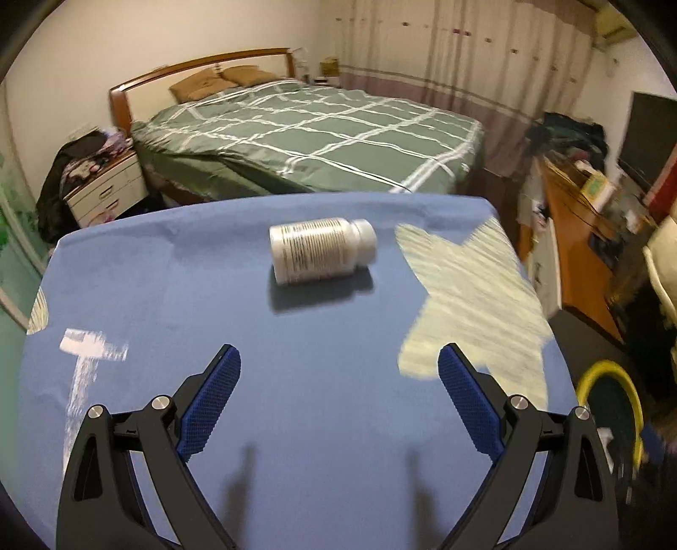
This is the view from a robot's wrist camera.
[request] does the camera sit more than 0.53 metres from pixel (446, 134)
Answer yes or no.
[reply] Yes
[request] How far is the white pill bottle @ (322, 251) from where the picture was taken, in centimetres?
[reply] About 19.5 centimetres
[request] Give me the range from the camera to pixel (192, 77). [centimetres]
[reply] About 140.9 centimetres
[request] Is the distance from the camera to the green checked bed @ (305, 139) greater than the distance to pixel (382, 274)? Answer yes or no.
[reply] Yes
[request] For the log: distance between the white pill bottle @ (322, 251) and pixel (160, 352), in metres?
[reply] About 0.156 metres
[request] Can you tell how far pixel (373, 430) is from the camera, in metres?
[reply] About 0.147 metres
